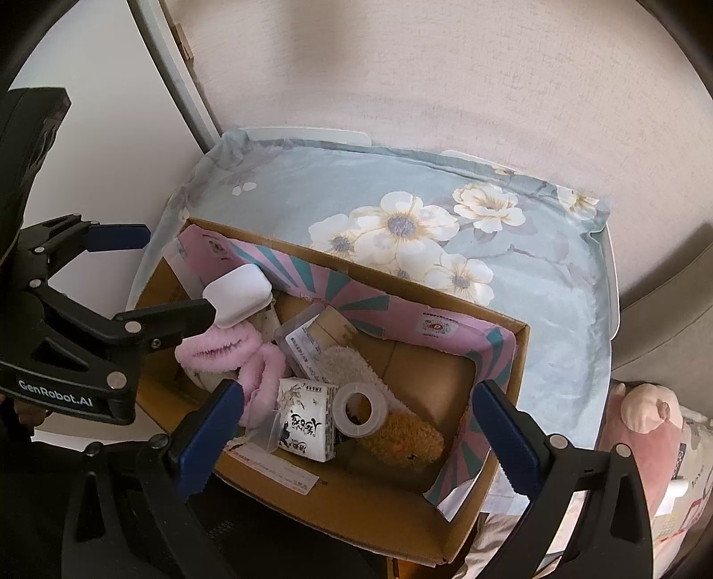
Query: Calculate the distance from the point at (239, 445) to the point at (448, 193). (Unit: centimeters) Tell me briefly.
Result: The distance separating the point at (239, 445) and the point at (448, 193) is roughly 37.1 cm.
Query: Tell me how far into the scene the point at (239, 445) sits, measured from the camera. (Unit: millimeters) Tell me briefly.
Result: The distance from the camera to the point at (239, 445) is 176 mm.
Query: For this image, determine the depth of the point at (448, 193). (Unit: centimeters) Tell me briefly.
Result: Looking through the camera, the point at (448, 193) is about 33.4 cm away.
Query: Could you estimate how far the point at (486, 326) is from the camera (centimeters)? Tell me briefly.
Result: The z-distance from the camera to the point at (486, 326) is 17.2 cm.
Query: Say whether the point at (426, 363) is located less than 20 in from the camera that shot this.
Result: Yep.
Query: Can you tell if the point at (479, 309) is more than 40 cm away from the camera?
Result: Nope.
